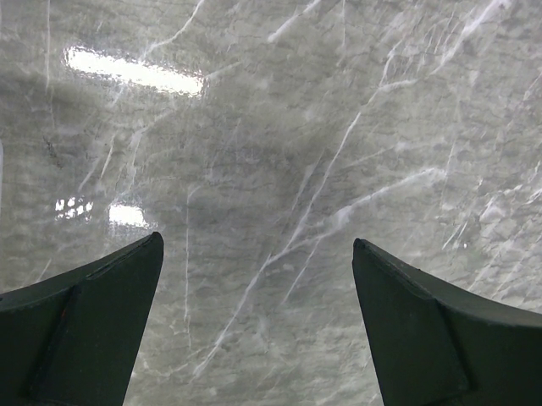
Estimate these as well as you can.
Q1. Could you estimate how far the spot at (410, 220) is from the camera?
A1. 26.2 cm

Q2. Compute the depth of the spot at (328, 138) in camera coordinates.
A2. 23.0 cm

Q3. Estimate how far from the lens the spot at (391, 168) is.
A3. 24.7 cm

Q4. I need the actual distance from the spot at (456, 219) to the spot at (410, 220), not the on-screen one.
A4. 4.4 cm

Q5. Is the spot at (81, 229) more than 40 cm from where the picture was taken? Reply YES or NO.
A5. NO

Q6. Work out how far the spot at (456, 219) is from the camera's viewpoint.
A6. 27.2 cm

